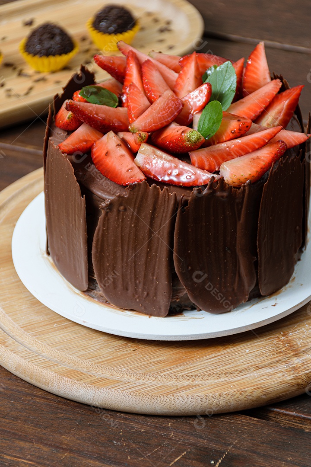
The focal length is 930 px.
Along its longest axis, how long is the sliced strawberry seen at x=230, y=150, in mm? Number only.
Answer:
41
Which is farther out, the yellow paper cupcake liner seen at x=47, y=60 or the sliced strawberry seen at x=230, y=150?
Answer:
yellow paper cupcake liner
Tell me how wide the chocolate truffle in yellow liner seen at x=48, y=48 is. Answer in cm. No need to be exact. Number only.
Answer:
4
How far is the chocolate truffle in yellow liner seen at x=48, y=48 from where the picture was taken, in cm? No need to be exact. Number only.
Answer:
58
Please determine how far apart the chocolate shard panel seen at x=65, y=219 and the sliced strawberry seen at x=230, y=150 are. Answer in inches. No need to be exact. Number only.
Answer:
3
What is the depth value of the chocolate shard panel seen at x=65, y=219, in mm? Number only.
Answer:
410
